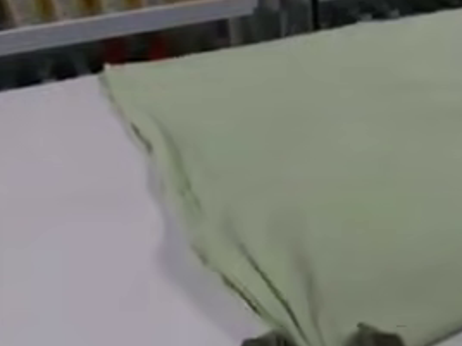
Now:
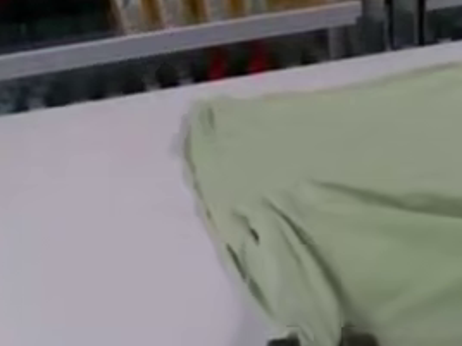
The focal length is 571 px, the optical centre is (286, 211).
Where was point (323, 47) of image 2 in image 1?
[223, 35]
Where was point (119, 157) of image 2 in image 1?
[14, 150]
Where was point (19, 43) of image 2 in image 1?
out of view
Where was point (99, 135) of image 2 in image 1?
out of view
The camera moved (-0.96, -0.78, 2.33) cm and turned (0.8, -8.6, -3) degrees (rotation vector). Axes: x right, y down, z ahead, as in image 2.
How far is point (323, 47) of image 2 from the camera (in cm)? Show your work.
Same point in image 1: (223, 35)
Lens distortion: small
Corrected for the turn = (223, 35) rotated by (-0.8, 8.6, 3) degrees = (318, 44)
Disparity in x = 318 − 323 = -5 px, too small to triangulate
Estimated depth ≈ 122.9 cm
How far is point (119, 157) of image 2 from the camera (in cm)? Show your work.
Same point in image 1: (14, 150)
Lens distortion: small
Corrected for the turn = (14, 150) rotated by (-0.8, 8.6, 3) degrees = (116, 150)
Disparity in y = 150 − 157 = -7 px, too small to triangulate
Estimated depth ≈ 41.2 cm
